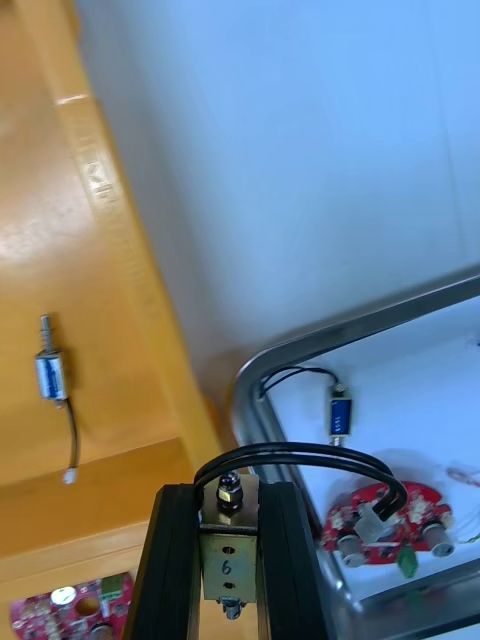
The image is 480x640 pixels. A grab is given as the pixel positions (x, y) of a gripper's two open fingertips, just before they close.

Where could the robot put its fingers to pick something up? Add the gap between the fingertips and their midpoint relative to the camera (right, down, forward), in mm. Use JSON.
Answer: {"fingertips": [[25, 354], [84, 352]], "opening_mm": 37, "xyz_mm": [-111, 28, 248]}

